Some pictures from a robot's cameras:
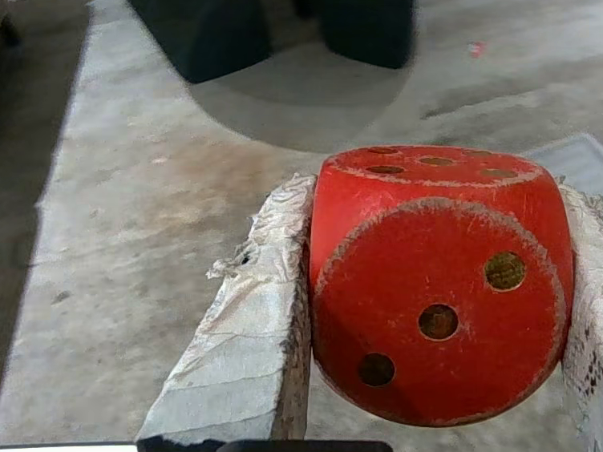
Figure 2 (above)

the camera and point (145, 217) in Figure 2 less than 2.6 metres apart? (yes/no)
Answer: Yes
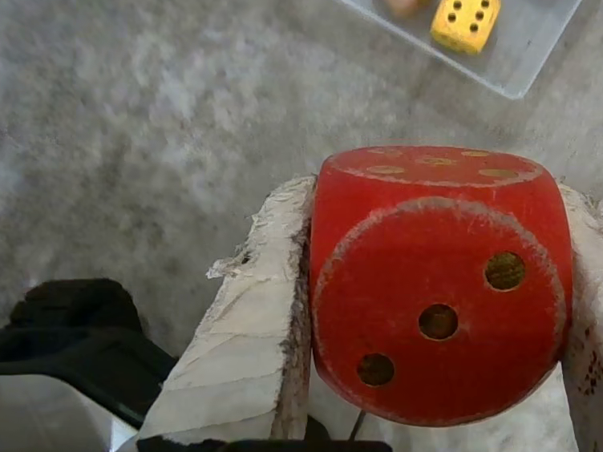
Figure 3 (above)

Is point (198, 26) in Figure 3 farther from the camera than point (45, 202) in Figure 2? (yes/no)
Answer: No
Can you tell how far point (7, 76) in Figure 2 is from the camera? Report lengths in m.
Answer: Approx. 1.55 metres
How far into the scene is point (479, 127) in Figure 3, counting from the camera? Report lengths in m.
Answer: Approx. 0.49 metres
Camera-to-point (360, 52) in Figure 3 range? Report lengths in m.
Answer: Approx. 0.51 metres
